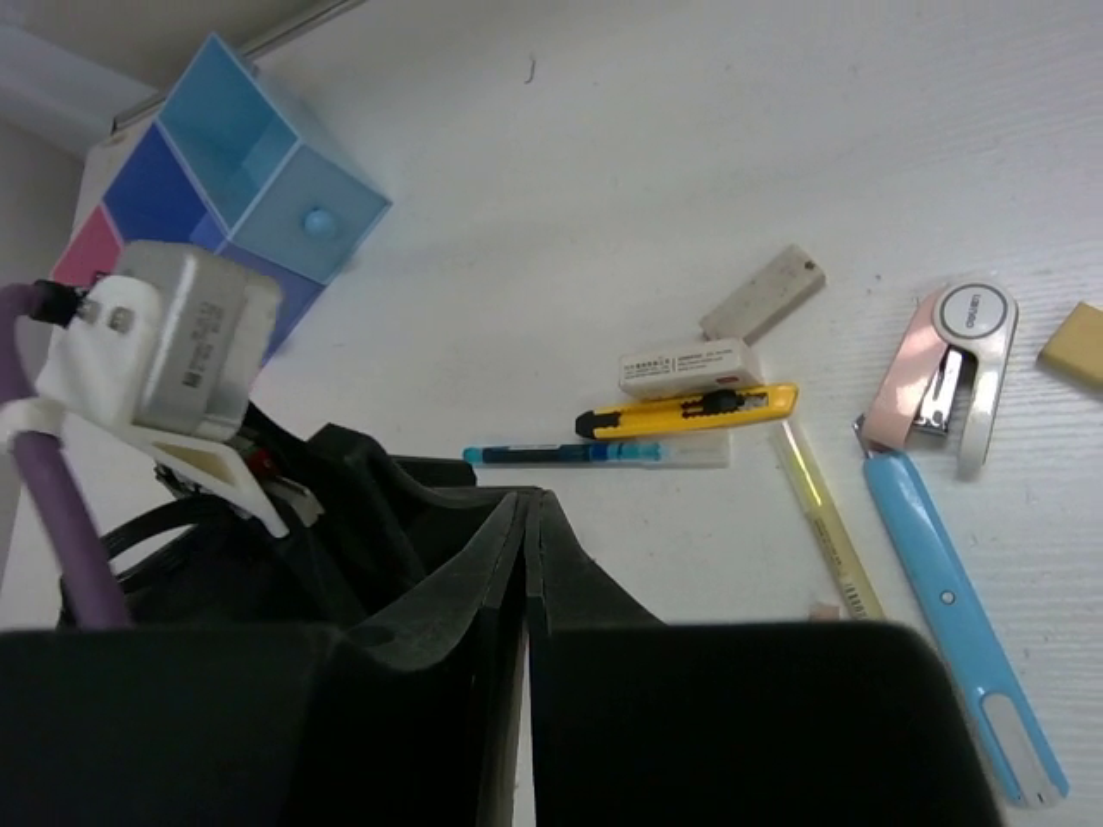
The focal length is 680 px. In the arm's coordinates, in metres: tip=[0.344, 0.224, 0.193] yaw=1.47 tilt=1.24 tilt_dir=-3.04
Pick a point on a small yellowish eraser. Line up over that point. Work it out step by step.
Small yellowish eraser: pixel (1078, 340)
Where the gripper would land: (743, 566)
Error right in the image ~ 0.129 m
Error up in the image ~ 0.068 m
Image right, in the arm's axes = (cos(yaw), sin(yaw)) = (cos(1.47), sin(1.47)) = (0.101, 0.995)
Image up, in the arm's axes = (-sin(yaw), cos(yaw)) = (-0.995, 0.101)
Move = error right * image right + error up * image up = 0.129 * (0.101, 0.995) + 0.068 * (-0.995, 0.101) = (-0.055, 0.135) m
Goal = tip + move = (0.344, 0.224) + (-0.055, 0.135) = (0.289, 0.359) m
Distance to move = sqrt((-0.055)**2 + 0.135**2) = 0.146 m
Lined up already (within 0.02 m)? 0.146 >= 0.02, so no
